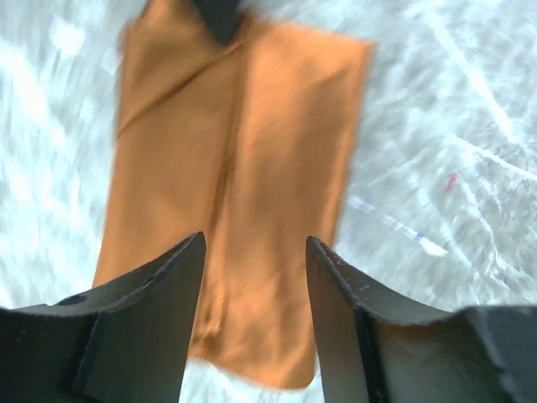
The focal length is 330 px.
Operator: To grab the cloth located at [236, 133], do I steer left or right?
Robot: left
Operator: How far forward of the tool tip is the cloth, along the tool axis? In centimetres, please.
Robot: approx. 10.2 centimetres
